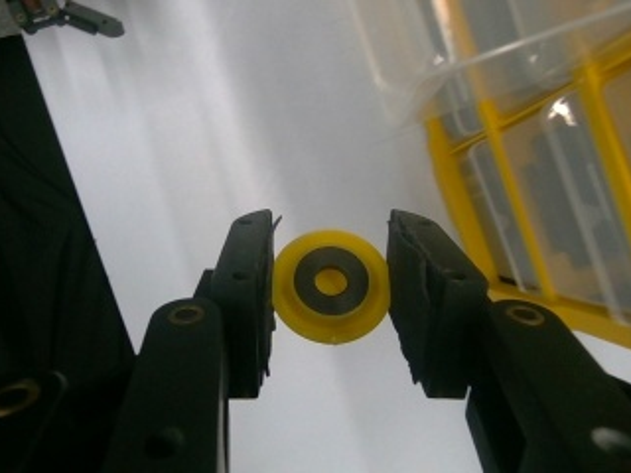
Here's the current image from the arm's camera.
i need the depth for the small yellow wheel located at (332, 324)
In centimeters, please. 8.9
What's the range from the camera to pixel (344, 158)? In centimeters, please. 40.5
Distance from camera to pixel (444, 282): does it exceed 3.5 cm? Yes or no? yes
Camera distance of pixel (227, 162)? In centimeters, please. 40.1
hey which is further back, pixel (194, 403) or pixel (44, 207) pixel (44, 207)
Work out how far pixel (282, 229) is from the camera's viewpoint. In centimeters, please. 40.5
